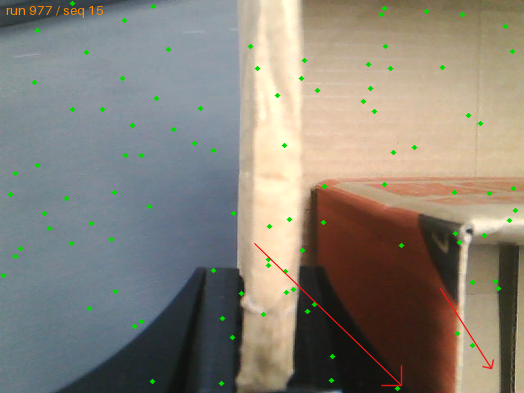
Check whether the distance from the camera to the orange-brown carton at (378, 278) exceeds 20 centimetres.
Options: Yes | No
No
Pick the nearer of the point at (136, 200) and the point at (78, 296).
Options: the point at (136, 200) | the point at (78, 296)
the point at (78, 296)
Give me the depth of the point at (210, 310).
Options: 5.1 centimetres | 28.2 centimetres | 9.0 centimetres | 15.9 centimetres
9.0 centimetres
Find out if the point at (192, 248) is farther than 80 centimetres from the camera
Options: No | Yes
No
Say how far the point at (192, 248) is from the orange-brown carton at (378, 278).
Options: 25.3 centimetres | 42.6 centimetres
42.6 centimetres
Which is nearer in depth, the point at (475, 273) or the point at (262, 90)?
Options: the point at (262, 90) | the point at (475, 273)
the point at (262, 90)
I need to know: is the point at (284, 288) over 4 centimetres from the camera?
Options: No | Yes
Yes
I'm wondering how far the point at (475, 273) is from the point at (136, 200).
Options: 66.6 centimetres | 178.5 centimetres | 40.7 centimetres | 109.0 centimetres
40.7 centimetres
